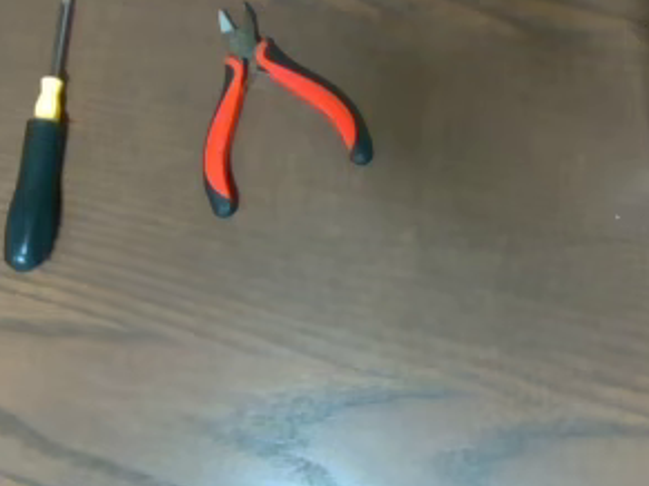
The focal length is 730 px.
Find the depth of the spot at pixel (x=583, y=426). Around 13.3 in.
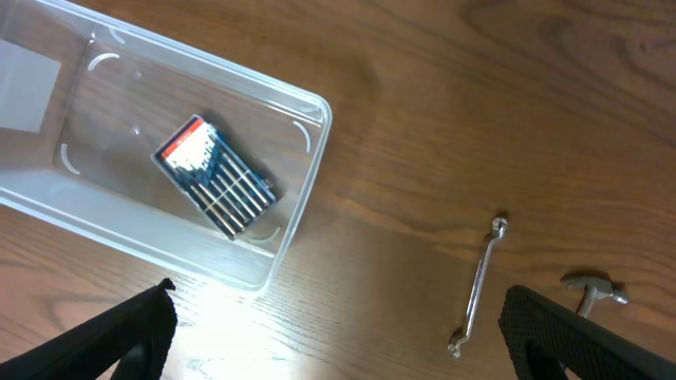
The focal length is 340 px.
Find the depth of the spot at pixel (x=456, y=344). Around 15.1 in.
